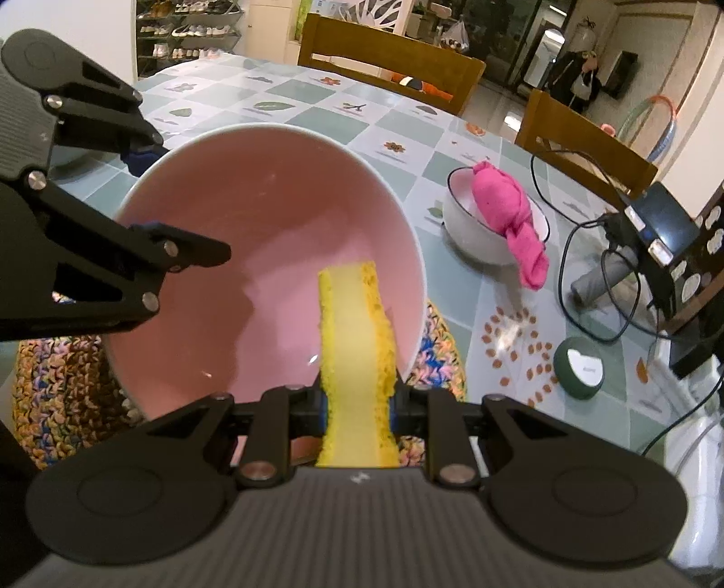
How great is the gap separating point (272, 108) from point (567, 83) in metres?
4.577

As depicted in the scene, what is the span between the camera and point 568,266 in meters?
0.365

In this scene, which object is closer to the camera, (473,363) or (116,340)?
(116,340)

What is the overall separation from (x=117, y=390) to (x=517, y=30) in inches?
222.69

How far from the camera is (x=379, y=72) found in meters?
0.706

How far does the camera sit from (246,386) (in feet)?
0.594

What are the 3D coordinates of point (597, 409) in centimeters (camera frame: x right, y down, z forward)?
(22.9, 10.9, 24.6)

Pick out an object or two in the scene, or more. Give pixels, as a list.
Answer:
- crocheted mat (59, 376)

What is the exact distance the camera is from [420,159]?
1.411 ft

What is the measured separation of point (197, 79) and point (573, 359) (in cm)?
72.4

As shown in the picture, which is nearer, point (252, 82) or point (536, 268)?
point (536, 268)

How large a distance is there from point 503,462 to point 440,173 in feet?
1.354

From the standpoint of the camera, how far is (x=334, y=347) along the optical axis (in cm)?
10.8

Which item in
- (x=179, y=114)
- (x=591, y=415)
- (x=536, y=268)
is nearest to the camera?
(x=536, y=268)

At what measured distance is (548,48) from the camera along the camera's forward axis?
10.838 feet

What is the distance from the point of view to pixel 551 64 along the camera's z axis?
3.325 meters

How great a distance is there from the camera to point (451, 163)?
0.445 metres

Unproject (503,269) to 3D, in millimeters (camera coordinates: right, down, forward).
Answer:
(154, -26, 329)
